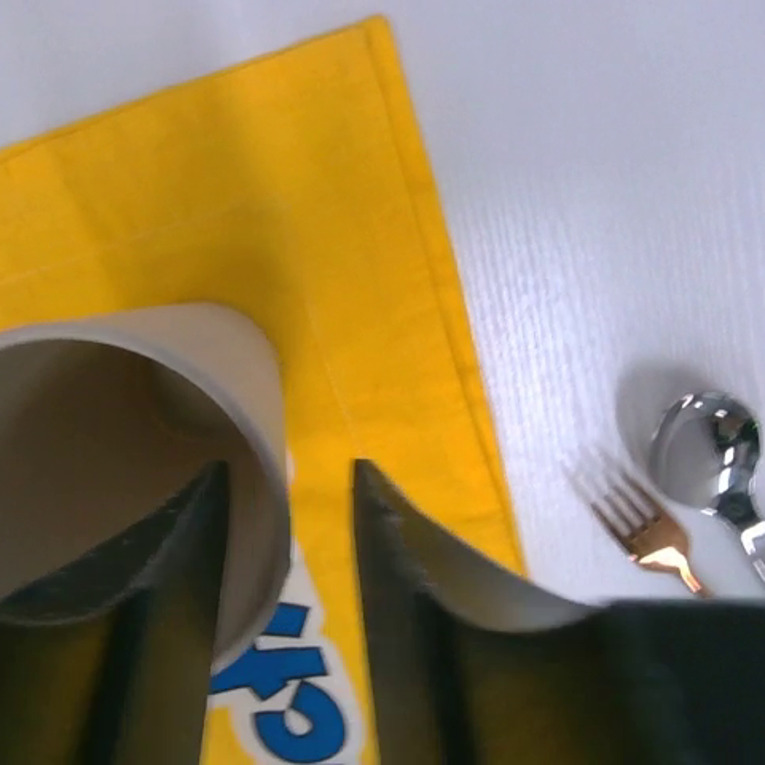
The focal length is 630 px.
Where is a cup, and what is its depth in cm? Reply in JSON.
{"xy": [51, 434], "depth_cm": 18.9}
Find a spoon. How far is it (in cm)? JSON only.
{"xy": [706, 445], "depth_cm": 22.2}
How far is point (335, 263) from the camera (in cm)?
23.6
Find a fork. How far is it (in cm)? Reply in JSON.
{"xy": [643, 526], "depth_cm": 25.6}
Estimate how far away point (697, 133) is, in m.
0.22
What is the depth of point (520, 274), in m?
0.23
